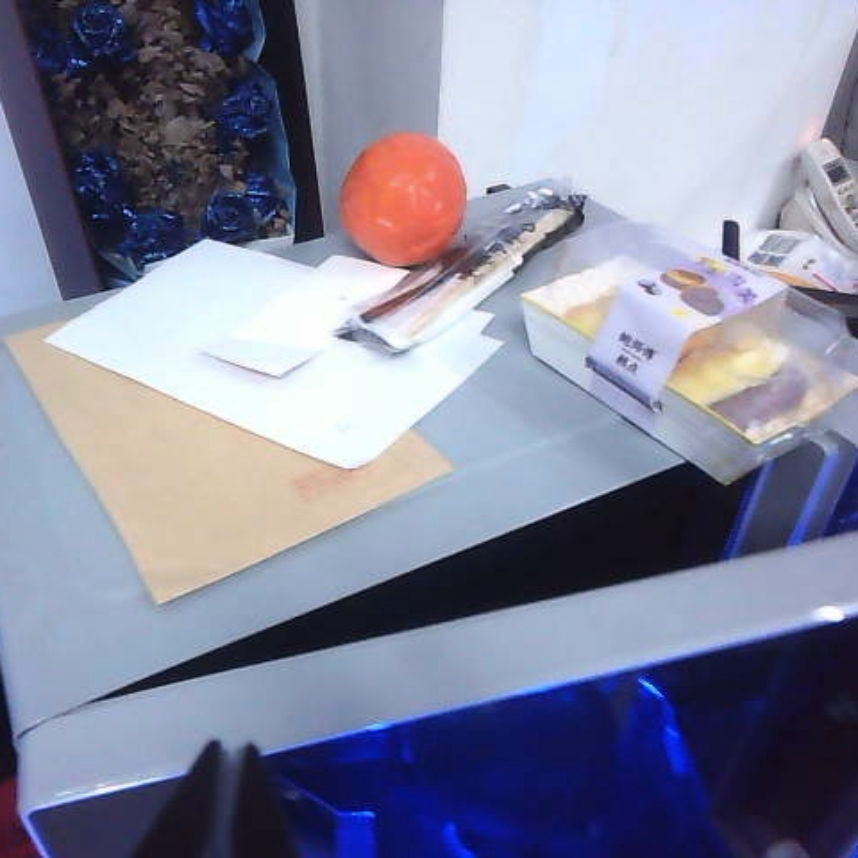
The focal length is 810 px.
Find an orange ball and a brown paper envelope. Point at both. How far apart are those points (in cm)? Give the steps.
Orange ball: at (404, 188), depth ≈ 46.7 cm
Brown paper envelope: at (206, 499), depth ≈ 35.5 cm
Offset in the image plane ≈ 19.7 cm
Depth offset = 46.7 - 35.5 = 11.2 cm
Distance = √(offset in the image plane² + depth offset²) = √(19.7² + 11.2²) = 22.7 cm
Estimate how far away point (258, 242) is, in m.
0.677
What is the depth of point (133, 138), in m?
0.636
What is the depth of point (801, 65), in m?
0.910
